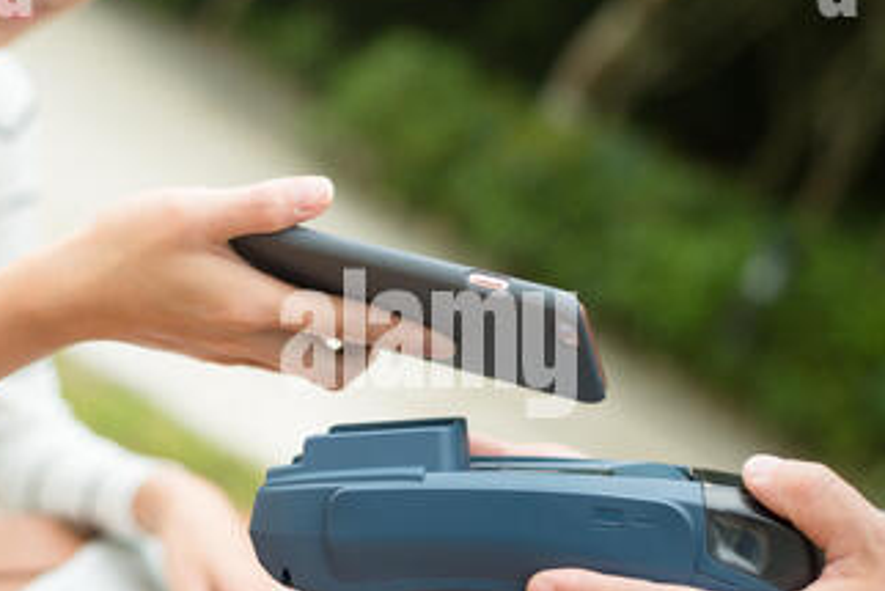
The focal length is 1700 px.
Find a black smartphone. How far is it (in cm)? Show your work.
Location: (449, 306)
Edge pixels: (237, 237), (603, 369)
Size in pixels = sqrt((603 - 237)^2 + (369 - 237)^2) = 389 px
True size ≈ 14.0 cm
Depth = focal length * true size / size in pixels = 1700 * 14.0 / 389 = 61.2 cm
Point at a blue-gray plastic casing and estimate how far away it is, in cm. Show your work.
Location: (504, 523)
Edge pixels: (256, 507), (812, 545)
Size in pixels = sqrt((812 - 256)^2 + (545 - 507)^2) = 557 px
True size ≈ 20.3 cm
Depth = focal length * true size / size in pixels = 1700 * 20.3 / 557 = 62.0 cm
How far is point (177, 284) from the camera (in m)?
0.623
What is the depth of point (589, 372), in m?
0.622
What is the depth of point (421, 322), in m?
0.617
